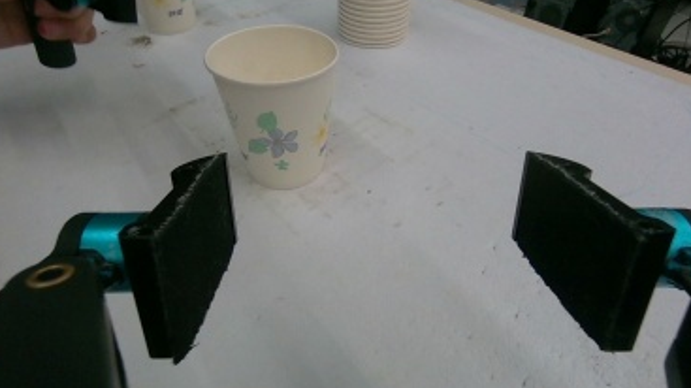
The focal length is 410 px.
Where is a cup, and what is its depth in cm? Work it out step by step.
Location: (268, 63)
Edges: (259, 26), (317, 171)
Apparent size = √((317 − 259)² + (171 − 26)²) = 156 px
Actual size ≈ 9.4 cm
Distance = focal length × actual size ÷ apparent size = 410 × 9.4 ÷ 156 = 24.7 cm
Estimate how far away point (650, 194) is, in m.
0.26
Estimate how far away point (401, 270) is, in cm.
22.0
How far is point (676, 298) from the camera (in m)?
0.21
